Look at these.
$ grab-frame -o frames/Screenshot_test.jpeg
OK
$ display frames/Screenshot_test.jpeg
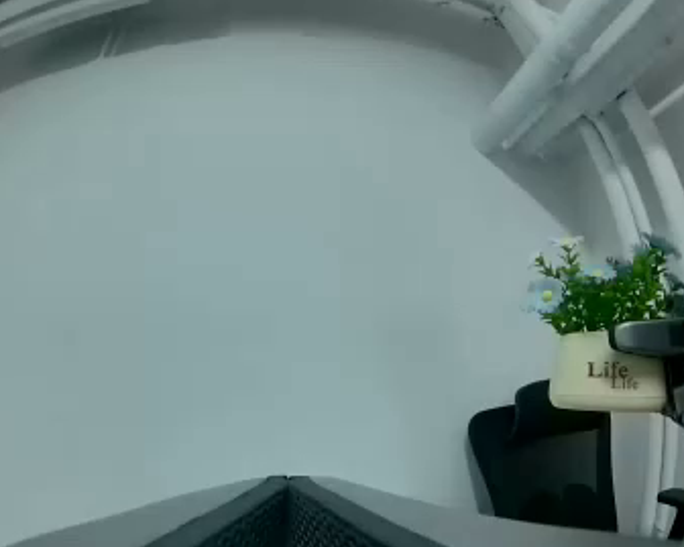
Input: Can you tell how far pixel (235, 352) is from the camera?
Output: 30.0 inches.
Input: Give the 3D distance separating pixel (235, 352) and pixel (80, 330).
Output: 18.3 inches.
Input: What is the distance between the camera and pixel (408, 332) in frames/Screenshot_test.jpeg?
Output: 35.4 inches.
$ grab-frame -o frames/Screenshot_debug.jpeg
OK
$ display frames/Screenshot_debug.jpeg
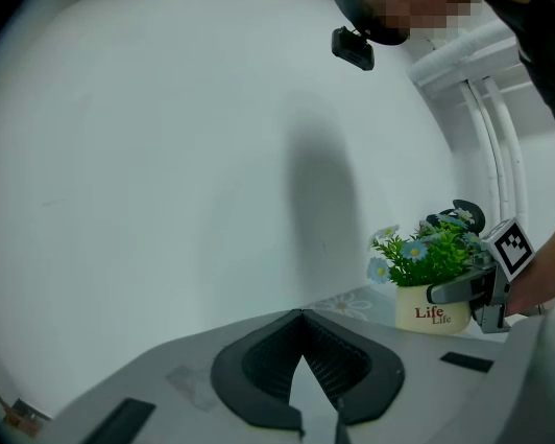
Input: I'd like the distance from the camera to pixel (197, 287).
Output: 11.5 inches.
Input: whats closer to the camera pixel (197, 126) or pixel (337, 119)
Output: Pixel (197, 126).
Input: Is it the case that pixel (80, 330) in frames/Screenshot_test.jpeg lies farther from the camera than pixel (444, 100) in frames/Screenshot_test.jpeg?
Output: No.
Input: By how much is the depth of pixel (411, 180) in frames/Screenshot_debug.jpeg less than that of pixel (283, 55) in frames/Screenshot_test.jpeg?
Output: 26.4 inches.
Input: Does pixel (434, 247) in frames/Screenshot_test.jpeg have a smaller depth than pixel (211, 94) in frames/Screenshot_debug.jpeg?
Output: No.
